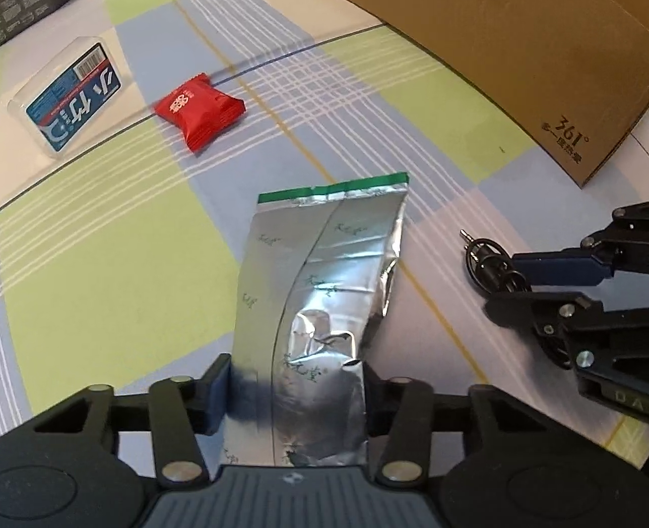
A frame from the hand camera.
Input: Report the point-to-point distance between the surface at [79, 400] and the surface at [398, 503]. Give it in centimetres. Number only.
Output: 7.6
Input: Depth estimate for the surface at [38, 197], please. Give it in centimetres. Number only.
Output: 20.6
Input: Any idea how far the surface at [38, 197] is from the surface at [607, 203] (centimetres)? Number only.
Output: 41.2
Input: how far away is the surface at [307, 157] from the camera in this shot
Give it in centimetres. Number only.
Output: 22.1
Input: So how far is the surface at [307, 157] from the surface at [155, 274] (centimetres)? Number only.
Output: 11.1
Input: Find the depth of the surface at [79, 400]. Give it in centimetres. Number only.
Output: 7.4
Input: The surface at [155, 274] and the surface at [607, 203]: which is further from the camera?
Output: surface at [607, 203]
